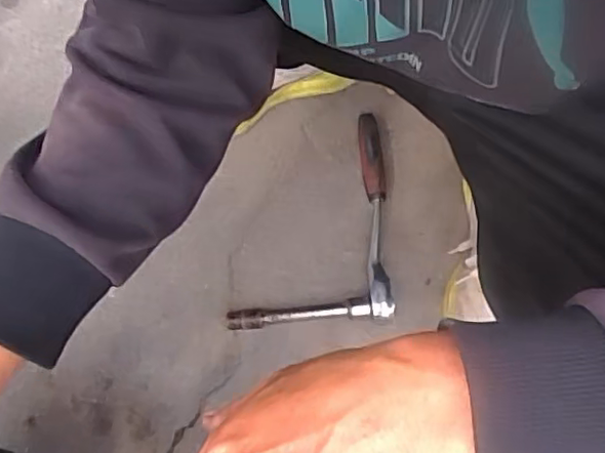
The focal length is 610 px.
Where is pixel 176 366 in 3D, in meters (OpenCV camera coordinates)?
(-0.133, 0.148, 0.651)

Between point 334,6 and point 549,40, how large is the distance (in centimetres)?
12.4

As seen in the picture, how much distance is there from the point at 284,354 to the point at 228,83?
372 mm

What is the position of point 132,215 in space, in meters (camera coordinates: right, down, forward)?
(-0.092, -0.006, 0.334)

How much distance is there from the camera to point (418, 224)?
70.3 cm

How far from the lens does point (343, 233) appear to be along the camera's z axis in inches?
27.59

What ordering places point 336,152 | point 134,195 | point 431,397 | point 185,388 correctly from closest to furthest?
point 431,397 → point 134,195 → point 185,388 → point 336,152

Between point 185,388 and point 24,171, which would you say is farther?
point 185,388

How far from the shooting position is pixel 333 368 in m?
0.26

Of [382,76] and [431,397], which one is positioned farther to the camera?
[382,76]

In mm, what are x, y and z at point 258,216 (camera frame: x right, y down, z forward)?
(-50, -11, 705)

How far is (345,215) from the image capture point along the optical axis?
2.317 ft

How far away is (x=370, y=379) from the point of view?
244 millimetres

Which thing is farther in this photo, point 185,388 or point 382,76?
point 185,388

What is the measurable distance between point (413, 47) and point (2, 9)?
612 mm

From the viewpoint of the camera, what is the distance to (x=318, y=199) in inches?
27.99

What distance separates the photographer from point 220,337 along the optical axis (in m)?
0.66

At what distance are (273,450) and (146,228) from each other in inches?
5.76

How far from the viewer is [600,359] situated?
23.0cm

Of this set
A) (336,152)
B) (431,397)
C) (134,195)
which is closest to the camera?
(431,397)

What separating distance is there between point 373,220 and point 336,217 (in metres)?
0.04

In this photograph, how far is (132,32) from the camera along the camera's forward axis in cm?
33.7

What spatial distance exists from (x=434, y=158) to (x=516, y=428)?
0.50 m
